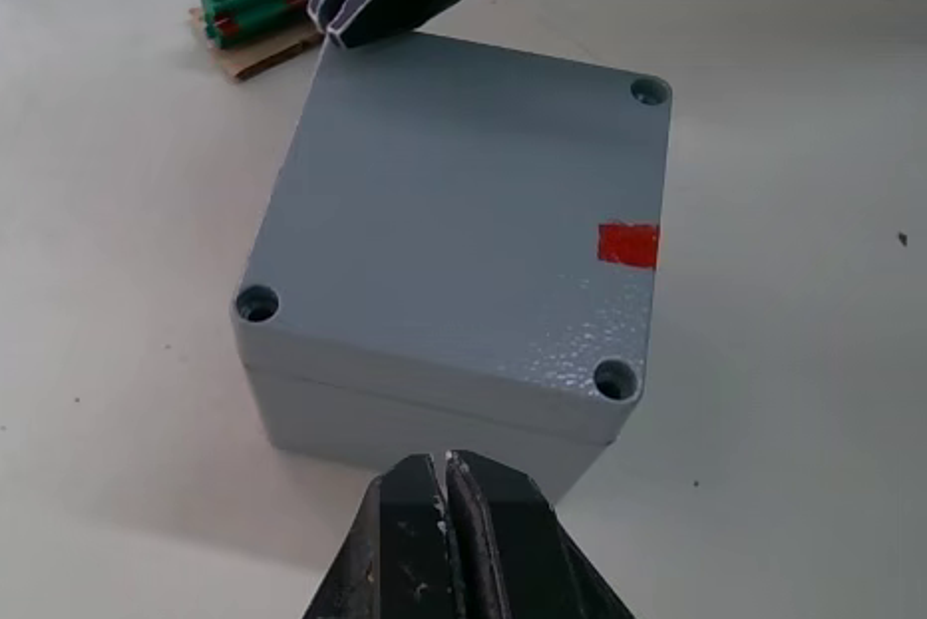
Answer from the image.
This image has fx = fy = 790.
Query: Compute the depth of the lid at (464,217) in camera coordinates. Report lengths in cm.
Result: Depth: 14.1 centimeters.
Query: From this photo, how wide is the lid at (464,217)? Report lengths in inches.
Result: About 2.8 inches, judging by the image.
